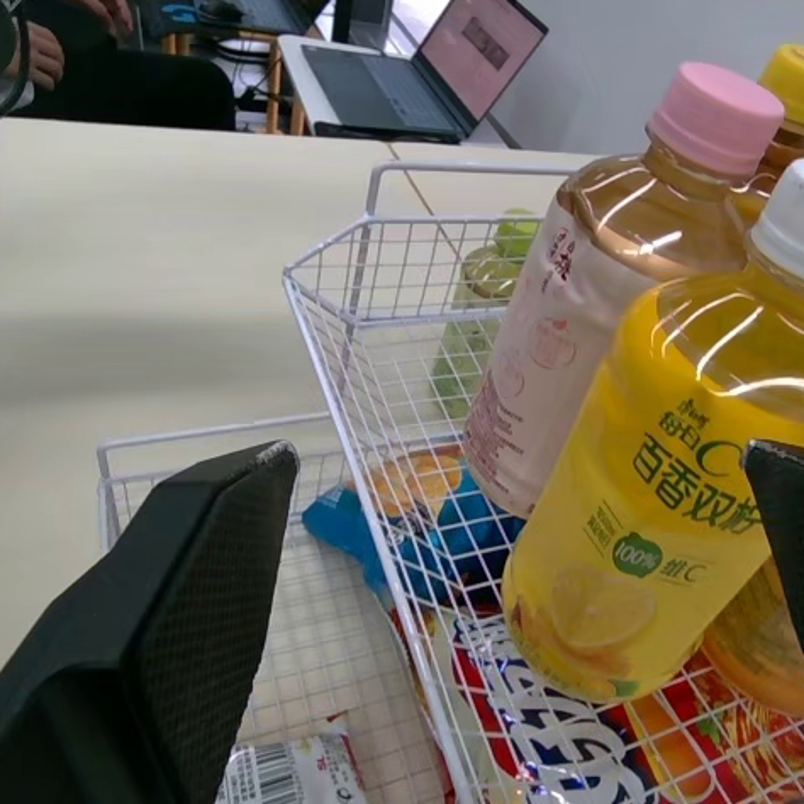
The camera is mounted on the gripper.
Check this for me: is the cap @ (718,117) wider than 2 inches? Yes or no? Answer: no
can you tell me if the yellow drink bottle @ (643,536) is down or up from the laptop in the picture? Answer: down
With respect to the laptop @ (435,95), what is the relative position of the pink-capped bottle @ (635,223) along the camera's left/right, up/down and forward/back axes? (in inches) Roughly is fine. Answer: right by 5 inches, down by 21 inches, back by 43 inches
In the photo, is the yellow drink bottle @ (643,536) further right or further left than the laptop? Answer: right
